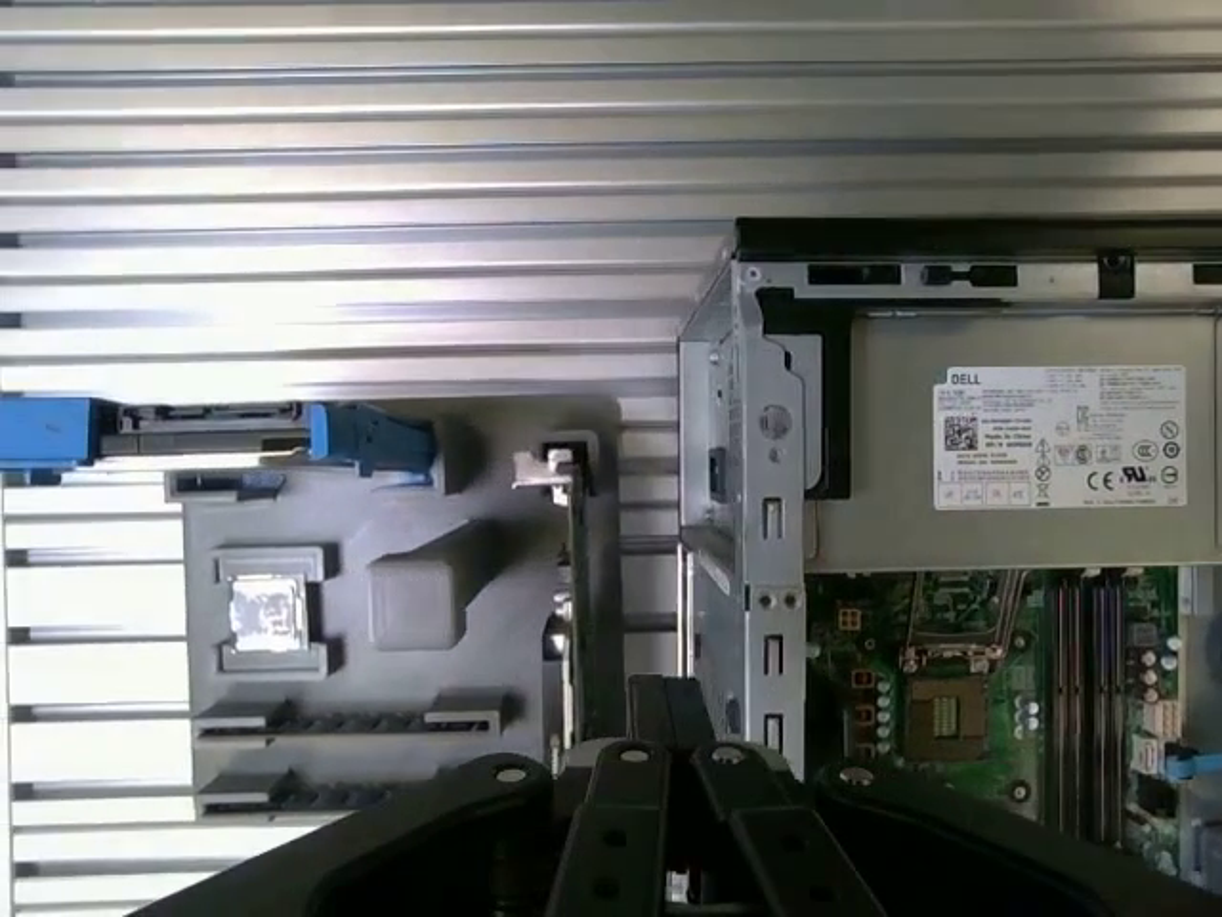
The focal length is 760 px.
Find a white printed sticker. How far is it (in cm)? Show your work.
Location: (1054, 436)
Endpoints: (933, 439), (1183, 435)
Size in the image = sqrt((1183 - 933)^2 + (439 - 435)^2) = 250 px
Actual size ≈ 7.7 cm
Depth = focal length * actual size / size in the image = 760 * 7.7 / 250 = 23.4 cm
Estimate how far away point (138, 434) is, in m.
0.224
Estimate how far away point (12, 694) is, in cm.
37.8
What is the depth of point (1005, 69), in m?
0.378
